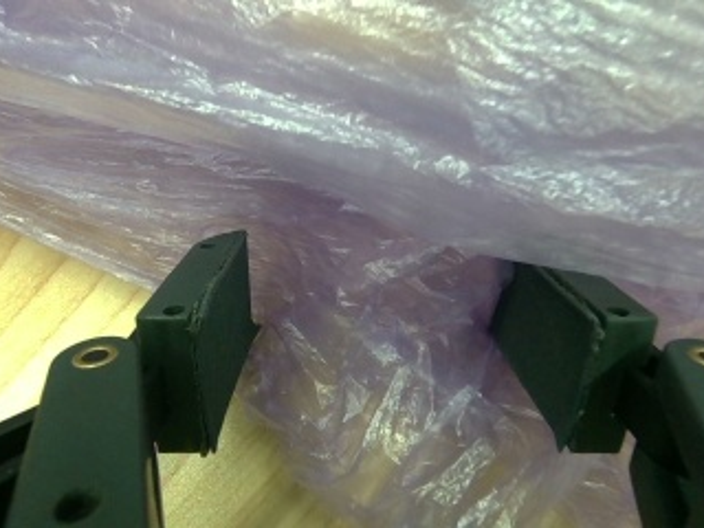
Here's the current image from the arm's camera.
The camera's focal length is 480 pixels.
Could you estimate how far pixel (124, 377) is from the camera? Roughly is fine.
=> 6 cm
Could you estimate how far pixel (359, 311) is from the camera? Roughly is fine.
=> 10 cm
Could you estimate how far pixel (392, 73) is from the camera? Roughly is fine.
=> 11 cm
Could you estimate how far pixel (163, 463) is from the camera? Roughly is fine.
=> 9 cm
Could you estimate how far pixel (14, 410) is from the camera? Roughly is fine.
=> 10 cm
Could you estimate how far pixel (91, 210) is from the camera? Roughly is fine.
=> 11 cm
